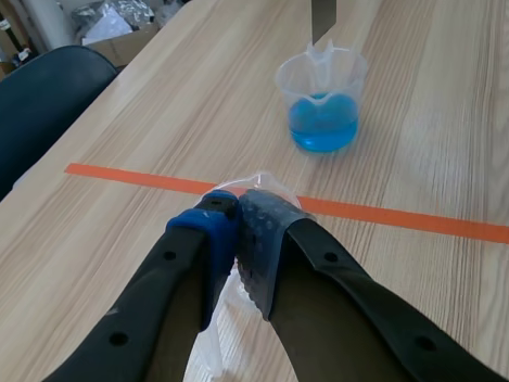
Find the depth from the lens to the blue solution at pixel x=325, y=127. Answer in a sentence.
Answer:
The blue solution at pixel x=325, y=127 is at a depth of 45.5 centimeters.
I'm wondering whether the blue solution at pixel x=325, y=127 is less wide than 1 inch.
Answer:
No.
